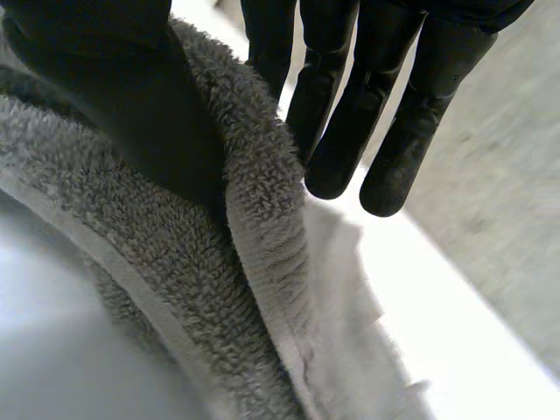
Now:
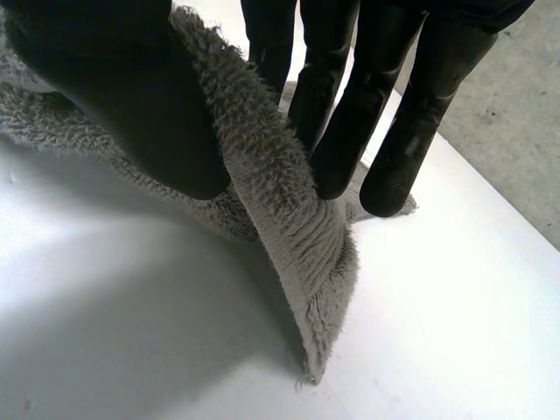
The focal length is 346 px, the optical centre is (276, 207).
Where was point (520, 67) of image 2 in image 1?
[506, 179]
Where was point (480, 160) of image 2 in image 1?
[468, 269]
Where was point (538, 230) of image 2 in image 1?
[533, 355]
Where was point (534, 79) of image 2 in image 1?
[521, 192]
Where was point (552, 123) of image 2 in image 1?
[542, 239]
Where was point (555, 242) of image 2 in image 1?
[553, 373]
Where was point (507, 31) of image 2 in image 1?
[492, 144]
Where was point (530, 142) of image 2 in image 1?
[520, 256]
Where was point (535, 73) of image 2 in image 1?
[522, 186]
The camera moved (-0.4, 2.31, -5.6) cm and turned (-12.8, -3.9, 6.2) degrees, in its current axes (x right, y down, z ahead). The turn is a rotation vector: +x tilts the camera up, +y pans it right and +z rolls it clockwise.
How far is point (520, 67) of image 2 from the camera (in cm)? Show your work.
In image 1: (506, 179)
Lens distortion: small
Without the rotation = (506, 179) rotated by (12.8, 3.9, -6.2) degrees = (546, 65)
Disparity in x = 546 - 520 = 26 px
Pixels from centre = 546 - 276 = 270 px
Depth = (focal length * move right - pixels from centre * move ahead) / disparity = (346 * (-0.4) - 270 * (-5.6)) / 26 = (-138.4 - (-1512)) / 26 = 1373.6 / 26 = 52.8 cm
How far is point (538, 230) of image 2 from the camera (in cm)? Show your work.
In image 1: (533, 355)
Lens distortion: small
Without the rotation = (533, 355) rotated by (12.8, 3.9, -6.2) degrees = (565, 247)
Disparity in x = 565 - 538 = 27 px
Pixels from centre = 565 - 276 = 289 px
Depth = (focal length * move right - pixels from centre * move ahead) / disparity = (346 * (-0.4) - 289 * (-5.6)) / 27 = (-138.4 - (-1618.4)) / 27 = 1480 / 27 = 54.8 cm
